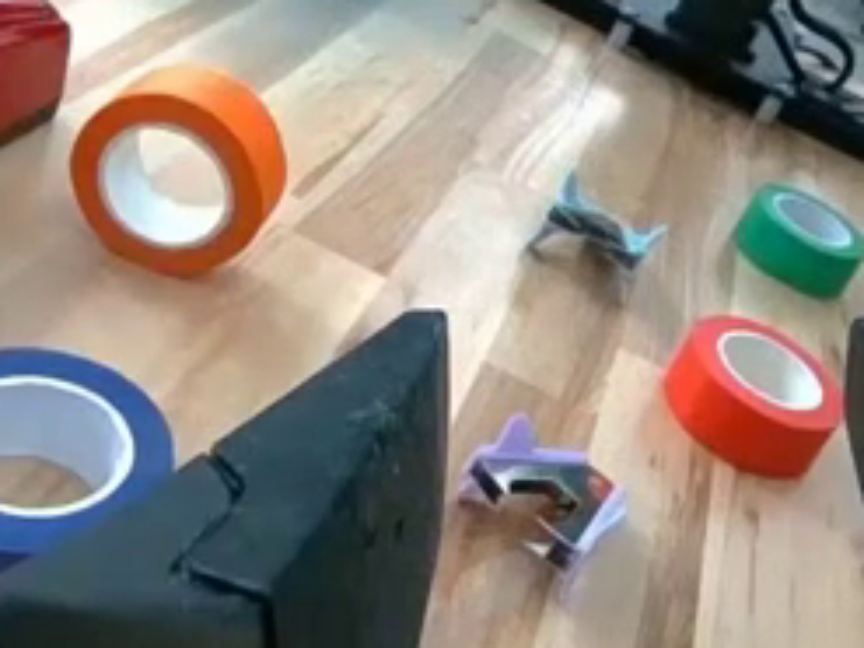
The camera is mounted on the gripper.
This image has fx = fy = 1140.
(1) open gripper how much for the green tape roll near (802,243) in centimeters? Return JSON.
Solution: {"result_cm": 5.9}
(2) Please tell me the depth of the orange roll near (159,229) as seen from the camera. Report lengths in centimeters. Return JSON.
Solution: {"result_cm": 36.2}
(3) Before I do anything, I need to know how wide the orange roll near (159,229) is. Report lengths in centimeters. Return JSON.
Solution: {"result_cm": 6.8}
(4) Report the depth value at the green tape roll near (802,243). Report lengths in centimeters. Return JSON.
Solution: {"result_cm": 54.3}
